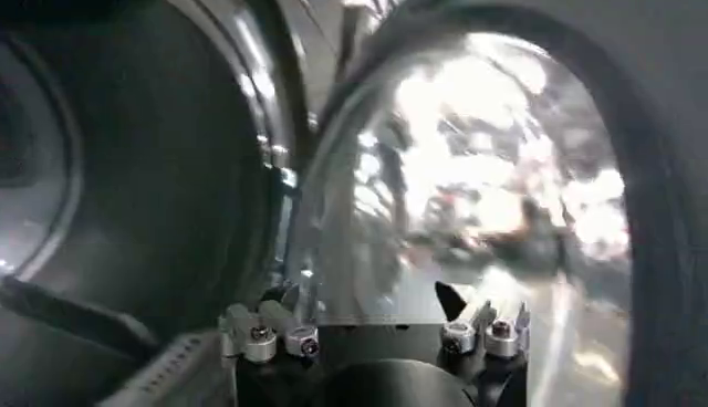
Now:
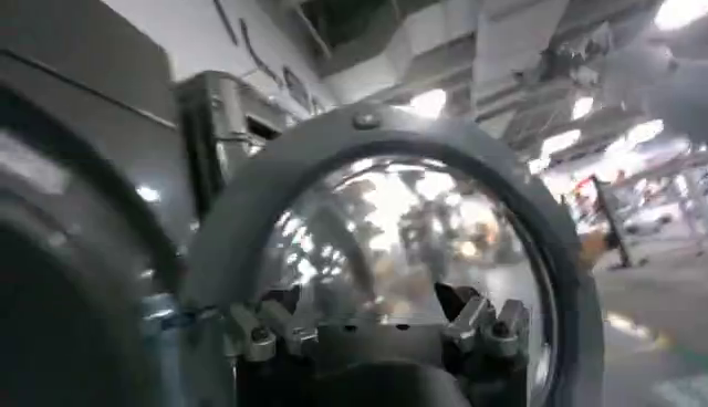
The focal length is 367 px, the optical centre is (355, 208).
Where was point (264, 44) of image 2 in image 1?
out of view
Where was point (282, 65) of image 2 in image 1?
out of view
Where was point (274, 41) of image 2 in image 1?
out of view
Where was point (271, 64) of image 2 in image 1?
out of view
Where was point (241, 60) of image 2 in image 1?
out of view
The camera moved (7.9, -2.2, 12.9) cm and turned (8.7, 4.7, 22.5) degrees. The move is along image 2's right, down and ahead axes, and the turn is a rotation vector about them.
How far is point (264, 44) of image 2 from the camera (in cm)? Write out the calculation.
In image 1: out of view, so can't triangulate
Depth ≈ 334.4 cm
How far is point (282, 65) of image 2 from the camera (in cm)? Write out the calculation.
In image 1: out of view, so can't triangulate
Depth ≈ 369.7 cm
